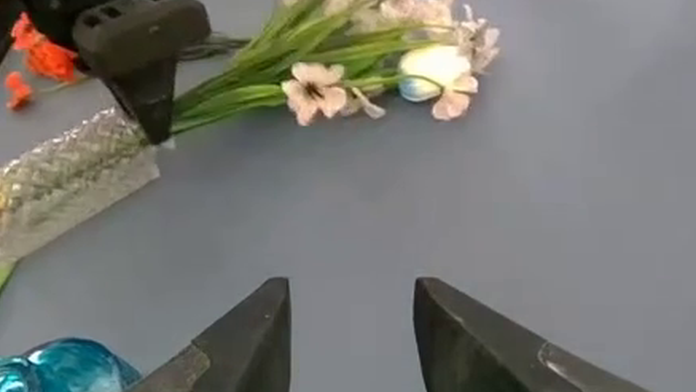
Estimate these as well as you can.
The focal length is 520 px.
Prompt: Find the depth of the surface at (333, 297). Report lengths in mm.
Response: Roughly 276mm.

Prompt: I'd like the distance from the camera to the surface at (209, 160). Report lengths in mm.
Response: Roughly 349mm.

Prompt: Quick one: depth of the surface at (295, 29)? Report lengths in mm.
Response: Roughly 337mm.

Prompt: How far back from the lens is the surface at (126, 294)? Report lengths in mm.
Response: Roughly 291mm.

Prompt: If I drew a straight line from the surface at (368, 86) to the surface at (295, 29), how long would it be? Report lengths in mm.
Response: Roughly 61mm.

